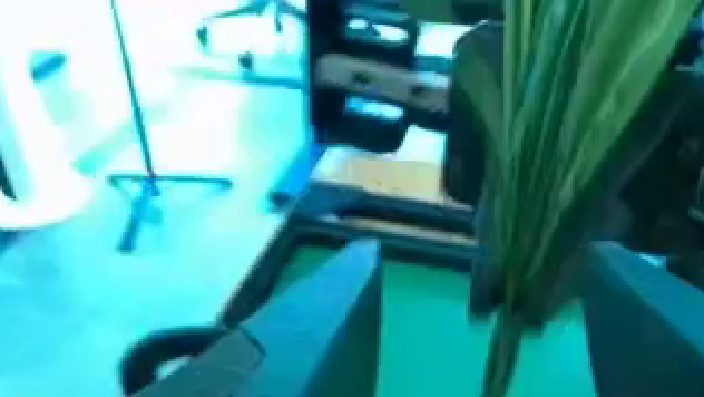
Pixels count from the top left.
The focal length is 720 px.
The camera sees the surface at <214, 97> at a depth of 9 feet.
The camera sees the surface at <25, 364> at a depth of 6 feet.
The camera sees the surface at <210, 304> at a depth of 6 feet.
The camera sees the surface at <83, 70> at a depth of 10 feet.
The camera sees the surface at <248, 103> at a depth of 9 feet.
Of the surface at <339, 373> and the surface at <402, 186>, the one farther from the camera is the surface at <402, 186>.
